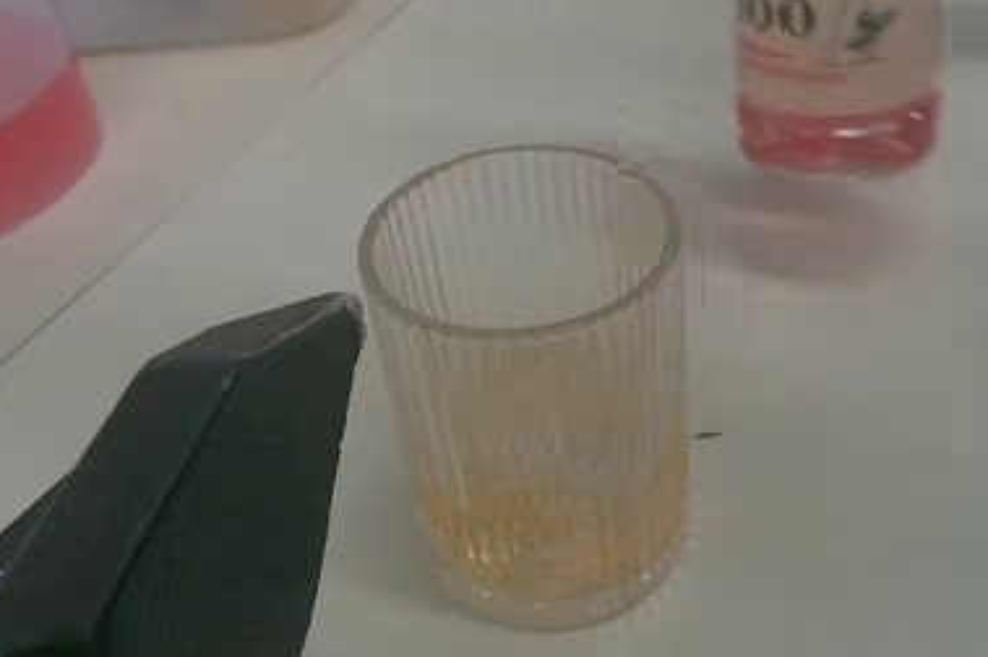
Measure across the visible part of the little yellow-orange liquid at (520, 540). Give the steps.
Actual size ≈ 5.7 cm
Endpoints: (435, 554), (680, 516)
Size in pixels = √((680 − 435)² + (554 − 516)²) = 248 px
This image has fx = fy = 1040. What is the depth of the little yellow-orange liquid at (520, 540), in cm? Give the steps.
Distance from the camera = focal length × actual size / size in pixels = 1040 × 5.7 / 248 = 23.9 cm
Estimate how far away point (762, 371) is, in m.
0.309
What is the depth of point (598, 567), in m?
0.229
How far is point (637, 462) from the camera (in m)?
0.220
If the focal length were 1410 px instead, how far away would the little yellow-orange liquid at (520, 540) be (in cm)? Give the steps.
Distance from the camera = focal length × actual size / size in pixels = 1410 × 5.7 / 248 = 32.4 cm
